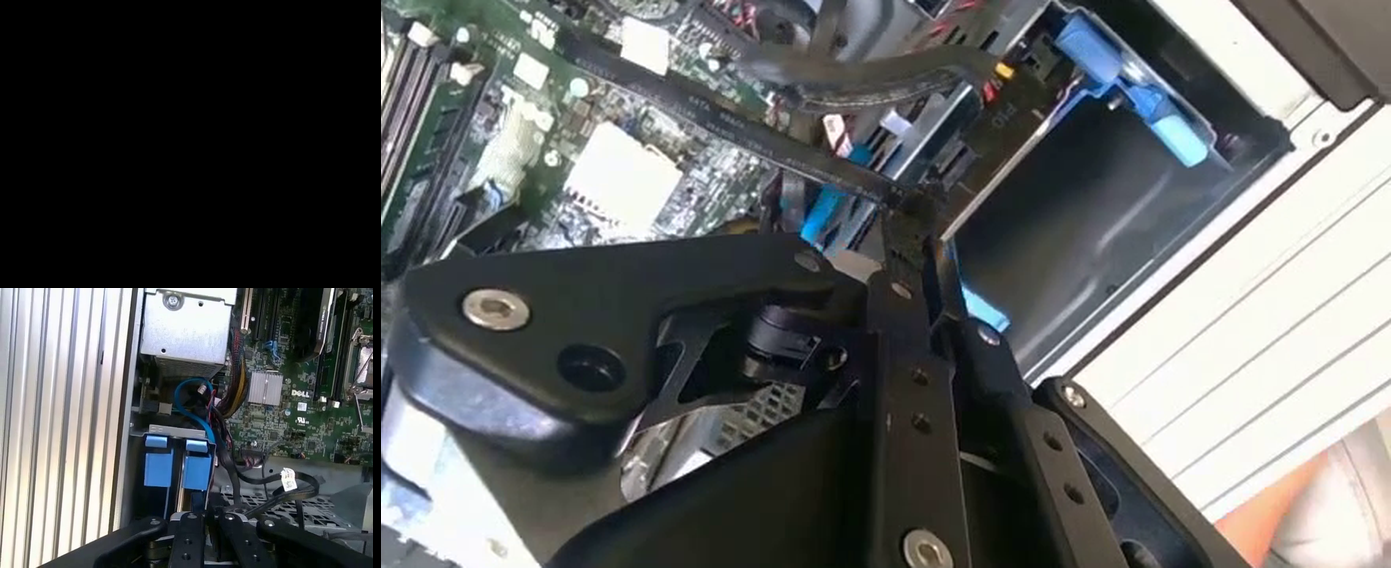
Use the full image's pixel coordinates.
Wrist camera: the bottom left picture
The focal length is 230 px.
Comparing the dark-grey metal cage at x=169, y=430 and the spot at x=205, y=408, the more distant object is the spot at x=205, y=408.
Comparing the spot at x=172, y=379 and the spot at x=26, y=516, the more distant object is the spot at x=26, y=516.
Comparing the spot at x=43, y=540 and the spot at x=118, y=492, the more distant object is the spot at x=43, y=540.
From the lens, the spot at x=286, y=442 is about 0.33 m away.
The camera is separated from the spot at x=328, y=419 by 0.33 m.
The estimated distance from the dark-grey metal cage at x=169, y=430 to the spot at x=26, y=516 is 0.30 m.
The Euclidean distance from the spot at x=328, y=419 to the spot at x=118, y=492 measures 0.30 m.
